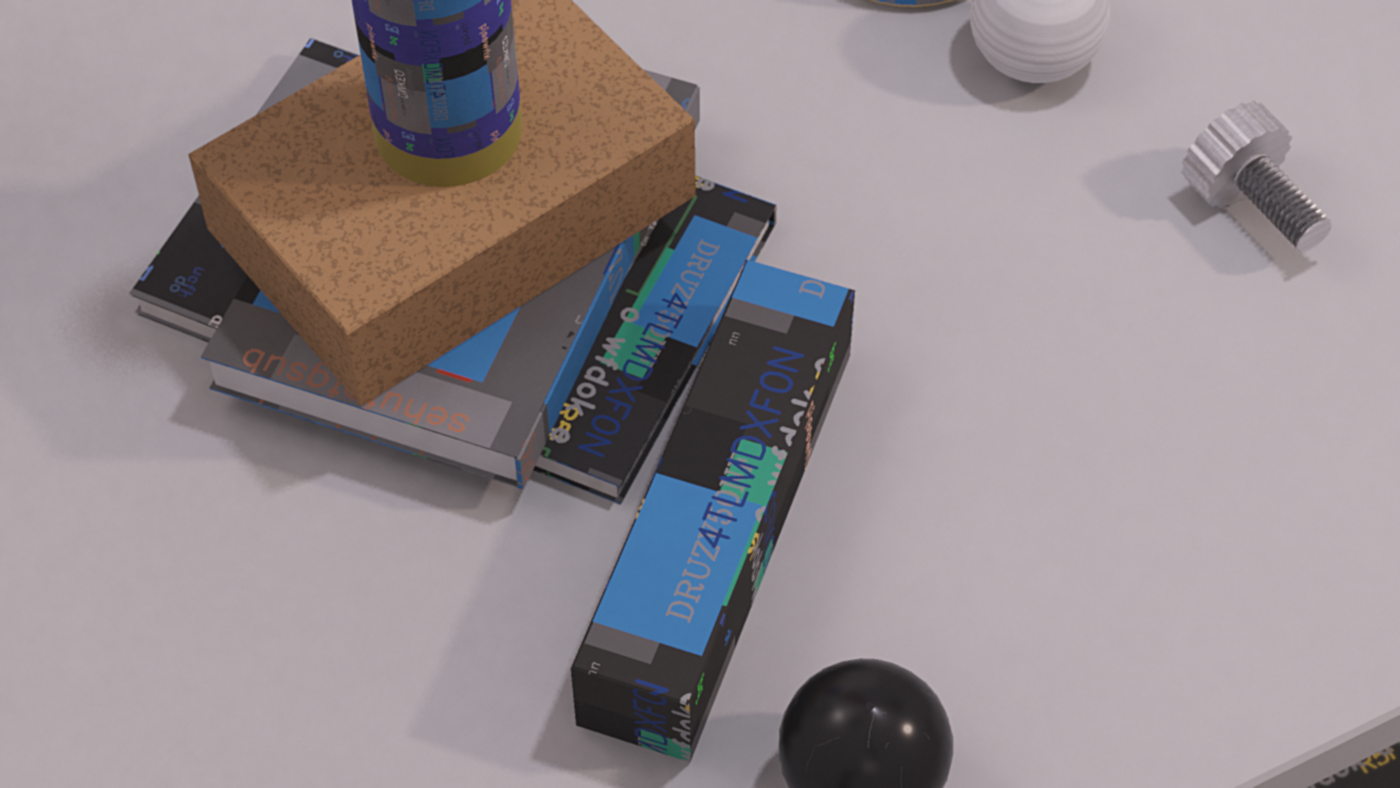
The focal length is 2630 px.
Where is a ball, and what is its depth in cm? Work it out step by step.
Pixel: (865, 730)
Endpoints: (781, 723), (949, 723)
Size in the image = 949 - 781 = 168 px
Real size ≈ 5.1 cm
Depth = focal length · real size / size in the image = 2630 · 5.1 / 168 = 79.8 cm
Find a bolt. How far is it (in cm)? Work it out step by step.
Pixel: (1253, 172)
Endpoints: (1208, 126), (1322, 240)
Size in the image = √((1322 - 1208)² + (240 - 126)²) = 161 px
Real size ≈ 5.8 cm
Depth = focal length · real size / size in the image = 2630 · 5.8 / 161 = 94.7 cm
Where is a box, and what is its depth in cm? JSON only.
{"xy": [434, 248], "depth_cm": 86.2}
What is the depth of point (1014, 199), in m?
0.968
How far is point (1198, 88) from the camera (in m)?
0.997
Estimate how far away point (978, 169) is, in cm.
97.6
